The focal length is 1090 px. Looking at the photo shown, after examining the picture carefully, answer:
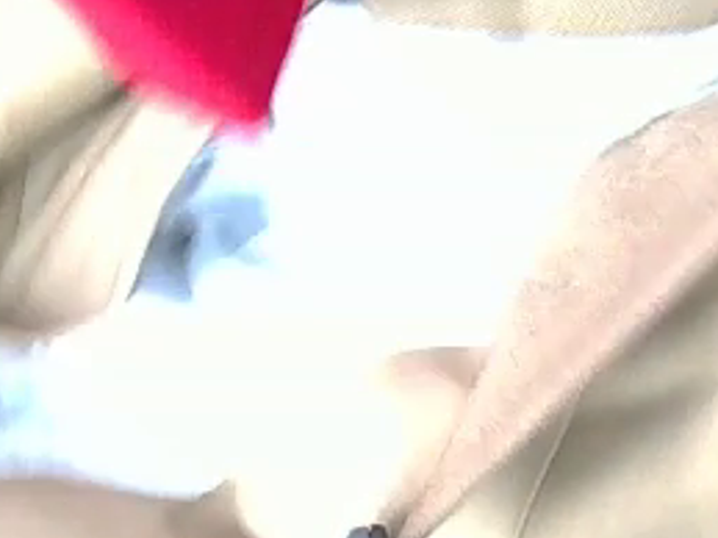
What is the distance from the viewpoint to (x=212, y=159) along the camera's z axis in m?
0.24

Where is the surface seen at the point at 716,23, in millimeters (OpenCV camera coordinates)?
(62, -42, 193)

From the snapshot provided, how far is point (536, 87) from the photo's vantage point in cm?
20.8

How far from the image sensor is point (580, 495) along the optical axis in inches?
7.36

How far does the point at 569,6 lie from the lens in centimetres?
20.5

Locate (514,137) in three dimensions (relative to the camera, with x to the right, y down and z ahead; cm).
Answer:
(2.9, -2.4, 20.9)

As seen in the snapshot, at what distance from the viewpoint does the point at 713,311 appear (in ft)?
0.61

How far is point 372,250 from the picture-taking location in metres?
0.22

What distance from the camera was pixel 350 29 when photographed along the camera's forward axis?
22.1 centimetres

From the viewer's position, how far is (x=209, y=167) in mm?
237

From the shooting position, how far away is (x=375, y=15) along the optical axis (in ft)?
0.72
